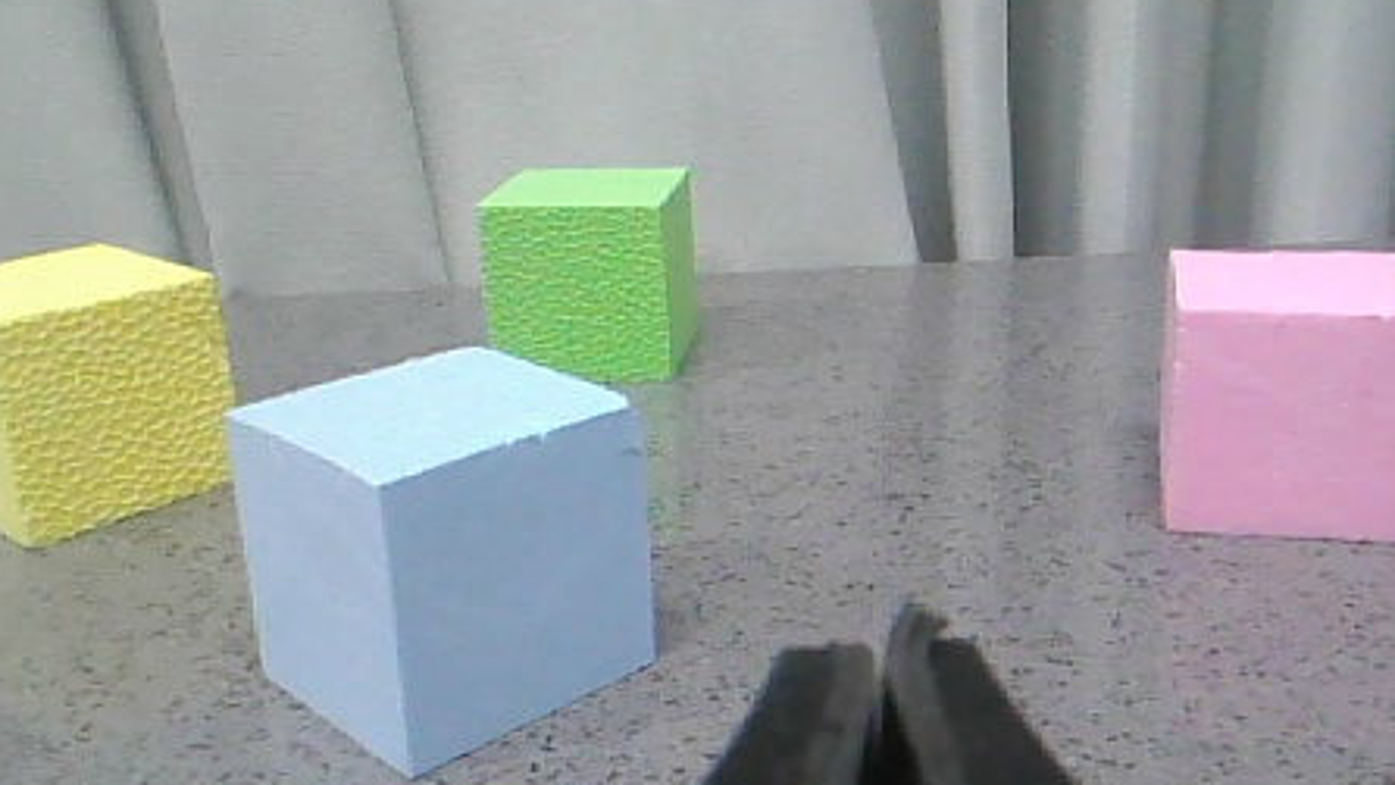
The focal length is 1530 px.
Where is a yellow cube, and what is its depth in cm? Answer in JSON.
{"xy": [60, 383], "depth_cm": 39.3}
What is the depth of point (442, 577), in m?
0.29
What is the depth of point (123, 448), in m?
0.41
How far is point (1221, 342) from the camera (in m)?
0.38
